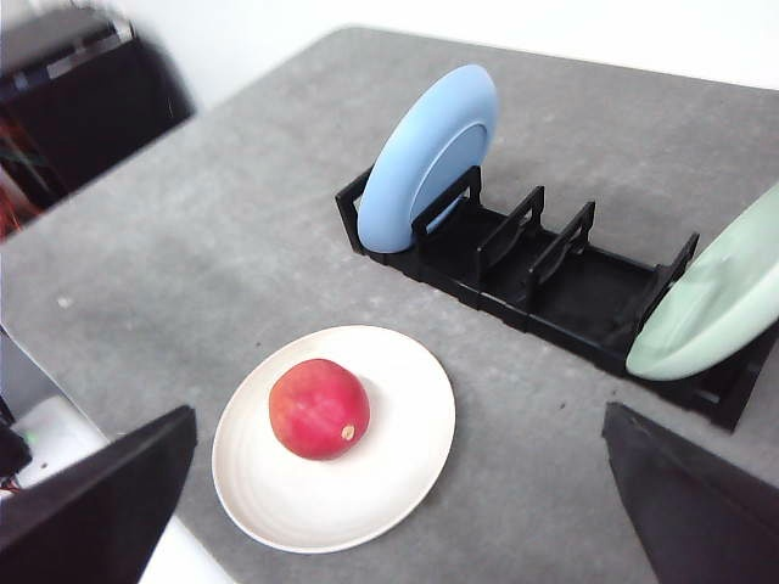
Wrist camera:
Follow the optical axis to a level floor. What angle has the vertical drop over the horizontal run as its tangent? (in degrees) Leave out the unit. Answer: 46
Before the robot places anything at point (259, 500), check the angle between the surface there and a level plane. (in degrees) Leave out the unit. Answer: 21
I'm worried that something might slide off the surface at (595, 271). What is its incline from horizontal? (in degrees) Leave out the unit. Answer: 0
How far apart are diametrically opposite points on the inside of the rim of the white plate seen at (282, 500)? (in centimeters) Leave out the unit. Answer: 19
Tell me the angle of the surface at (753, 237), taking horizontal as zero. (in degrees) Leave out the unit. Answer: 64
